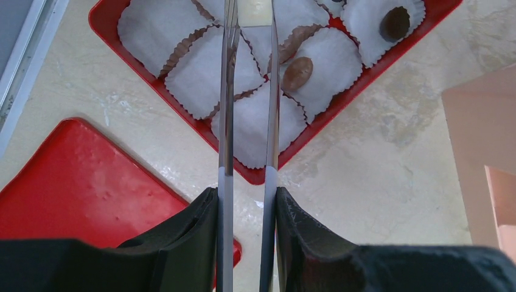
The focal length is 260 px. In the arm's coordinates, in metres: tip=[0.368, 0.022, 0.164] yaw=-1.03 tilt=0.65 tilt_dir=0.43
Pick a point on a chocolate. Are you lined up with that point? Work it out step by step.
Chocolate: at (298, 72)
Where the gripper would land, going straight down: (243, 147)
Gap right in the image ~ 0.055 m
Gap up in the image ~ 0.079 m
Image right, in the arm's axes = (cos(yaw), sin(yaw)) = (cos(-1.03), sin(-1.03)) = (0.515, -0.857)
Image up, in the arm's axes = (-sin(yaw), cos(yaw)) = (0.857, 0.515)
Move = gap right * image right + gap up * image up = 0.055 * (0.515, -0.857) + 0.079 * (0.857, 0.515) = (0.096, -0.006) m
Target = tip + move = (0.368, 0.022) + (0.096, -0.006) = (0.464, 0.016) m
Distance to move = sqrt(0.096**2 + (-0.006)**2) = 0.096 m
Lined up (within 0.02 m)? 0.096 >= 0.02, so no
